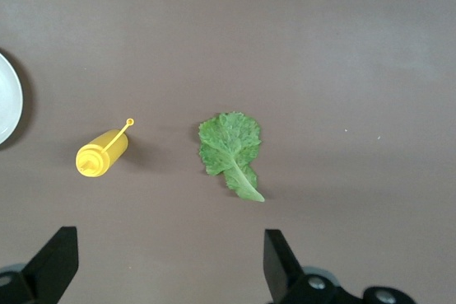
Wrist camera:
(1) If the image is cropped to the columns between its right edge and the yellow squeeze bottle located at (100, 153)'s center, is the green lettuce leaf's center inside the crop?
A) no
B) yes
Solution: B) yes
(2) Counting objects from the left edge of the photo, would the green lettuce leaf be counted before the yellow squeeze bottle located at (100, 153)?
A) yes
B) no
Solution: B) no
